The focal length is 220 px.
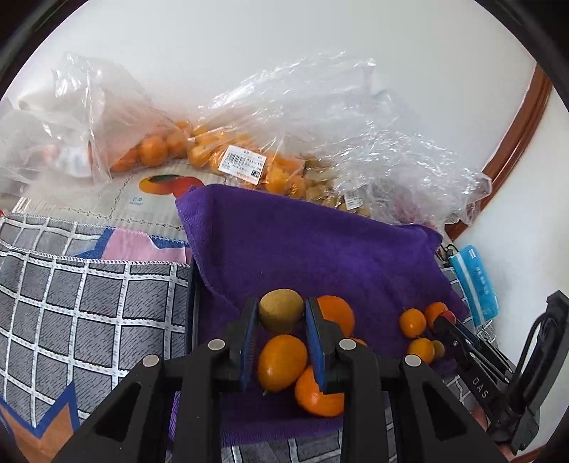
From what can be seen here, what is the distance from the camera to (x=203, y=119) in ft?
0.796

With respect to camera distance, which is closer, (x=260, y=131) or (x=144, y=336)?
(x=144, y=336)

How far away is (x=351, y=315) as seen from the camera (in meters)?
0.158

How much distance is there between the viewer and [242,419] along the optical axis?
0.111 metres

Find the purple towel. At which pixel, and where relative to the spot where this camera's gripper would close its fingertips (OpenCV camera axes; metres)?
(319, 242), offset (0.044, -0.040, 0.115)

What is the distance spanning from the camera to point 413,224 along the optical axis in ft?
1.047

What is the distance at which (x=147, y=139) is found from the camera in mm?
217

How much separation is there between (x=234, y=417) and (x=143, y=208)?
20.5cm

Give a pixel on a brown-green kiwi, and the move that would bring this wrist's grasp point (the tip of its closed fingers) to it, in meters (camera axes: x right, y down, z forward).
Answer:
(280, 311), offset (0.000, -0.002, -0.020)

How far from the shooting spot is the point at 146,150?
21.7cm

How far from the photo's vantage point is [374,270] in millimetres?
253

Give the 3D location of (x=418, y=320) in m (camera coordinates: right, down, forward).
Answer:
(0.148, 0.078, 0.193)

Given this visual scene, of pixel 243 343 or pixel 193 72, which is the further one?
pixel 193 72

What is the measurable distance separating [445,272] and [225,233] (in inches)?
15.07

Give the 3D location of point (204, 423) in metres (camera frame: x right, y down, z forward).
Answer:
(-0.020, 0.047, 0.042)

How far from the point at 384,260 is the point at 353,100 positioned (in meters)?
0.229

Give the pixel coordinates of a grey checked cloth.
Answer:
(89, 302)

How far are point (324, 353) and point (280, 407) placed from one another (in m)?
0.091

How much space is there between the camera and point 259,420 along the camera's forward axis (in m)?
0.113
